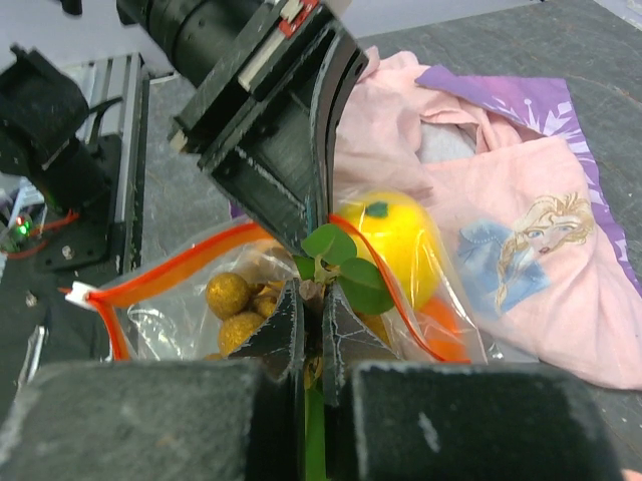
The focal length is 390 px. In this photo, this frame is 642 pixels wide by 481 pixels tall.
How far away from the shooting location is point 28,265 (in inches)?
15.09

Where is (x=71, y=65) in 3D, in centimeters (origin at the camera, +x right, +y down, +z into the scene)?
(-39.5, -28.0, 61.5)

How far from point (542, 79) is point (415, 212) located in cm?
39.8

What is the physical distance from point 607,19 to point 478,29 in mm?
185

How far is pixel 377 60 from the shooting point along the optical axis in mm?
493

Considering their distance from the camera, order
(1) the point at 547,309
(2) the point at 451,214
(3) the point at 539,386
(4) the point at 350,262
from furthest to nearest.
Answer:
(2) the point at 451,214, (1) the point at 547,309, (4) the point at 350,262, (3) the point at 539,386

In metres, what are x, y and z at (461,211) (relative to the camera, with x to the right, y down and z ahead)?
(0.124, -0.026, 0.344)

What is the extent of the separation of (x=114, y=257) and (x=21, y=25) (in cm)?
43.4

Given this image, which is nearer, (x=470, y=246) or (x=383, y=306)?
(x=383, y=306)

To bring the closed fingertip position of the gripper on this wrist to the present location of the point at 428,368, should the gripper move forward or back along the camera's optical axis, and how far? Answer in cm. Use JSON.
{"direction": "back", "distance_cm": 11.5}

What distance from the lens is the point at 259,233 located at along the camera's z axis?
0.220 m

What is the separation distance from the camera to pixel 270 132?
0.655 ft

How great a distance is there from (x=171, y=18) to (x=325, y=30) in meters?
0.081

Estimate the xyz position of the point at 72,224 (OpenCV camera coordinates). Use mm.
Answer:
(-258, -17, 403)

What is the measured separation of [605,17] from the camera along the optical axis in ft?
1.905

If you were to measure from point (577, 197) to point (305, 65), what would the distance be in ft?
0.882

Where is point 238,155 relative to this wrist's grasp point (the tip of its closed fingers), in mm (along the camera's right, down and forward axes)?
(-41, -61, 54)

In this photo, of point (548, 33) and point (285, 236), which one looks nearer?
point (285, 236)

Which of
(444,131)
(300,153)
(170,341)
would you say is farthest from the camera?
(444,131)

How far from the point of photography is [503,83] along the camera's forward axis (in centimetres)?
49.7

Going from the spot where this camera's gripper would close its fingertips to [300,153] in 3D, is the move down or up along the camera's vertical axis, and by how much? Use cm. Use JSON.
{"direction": "up", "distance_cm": 6.1}

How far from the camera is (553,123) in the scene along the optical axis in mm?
449

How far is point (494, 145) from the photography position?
0.399 meters

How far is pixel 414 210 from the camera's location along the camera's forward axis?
9.15 inches

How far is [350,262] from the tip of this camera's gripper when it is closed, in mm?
26

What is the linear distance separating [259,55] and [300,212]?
0.077 metres

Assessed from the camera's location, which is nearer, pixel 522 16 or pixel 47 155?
pixel 47 155
